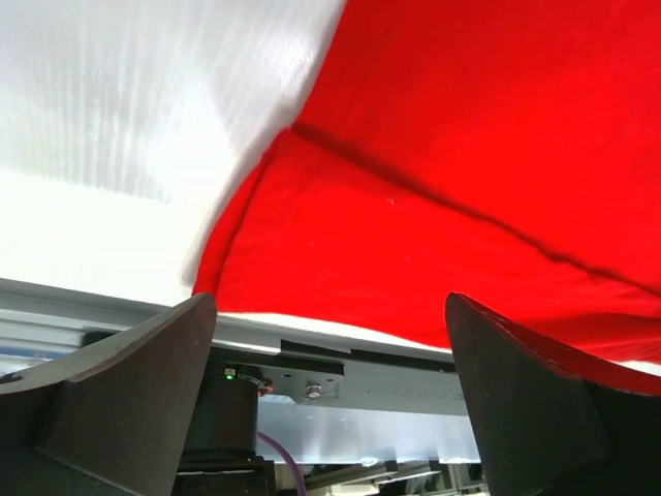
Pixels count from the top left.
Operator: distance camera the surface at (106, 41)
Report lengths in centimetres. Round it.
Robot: 11
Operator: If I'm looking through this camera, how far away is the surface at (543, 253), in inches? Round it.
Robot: 8
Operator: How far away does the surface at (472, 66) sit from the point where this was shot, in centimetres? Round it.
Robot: 12
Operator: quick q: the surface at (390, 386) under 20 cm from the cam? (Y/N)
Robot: N
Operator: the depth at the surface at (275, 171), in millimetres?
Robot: 150
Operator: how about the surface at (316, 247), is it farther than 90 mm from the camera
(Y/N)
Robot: Y
